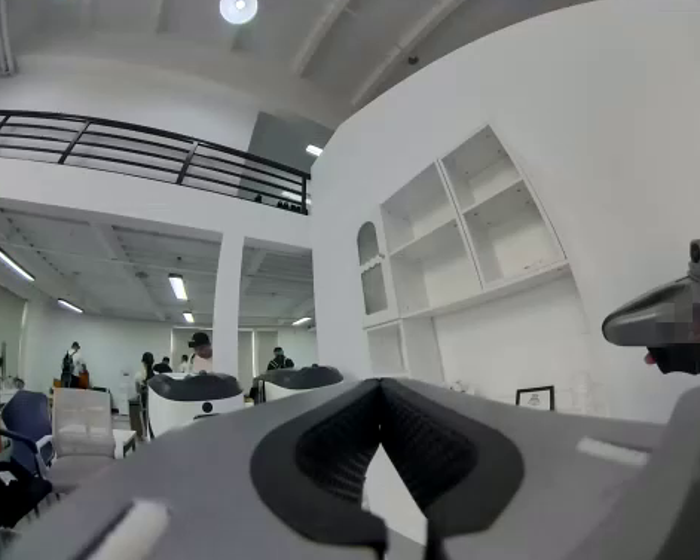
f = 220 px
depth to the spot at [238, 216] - 2.25 metres
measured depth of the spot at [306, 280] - 4.12 metres
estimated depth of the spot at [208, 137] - 2.67 metres
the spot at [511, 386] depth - 0.74 metres
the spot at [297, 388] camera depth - 1.30 metres
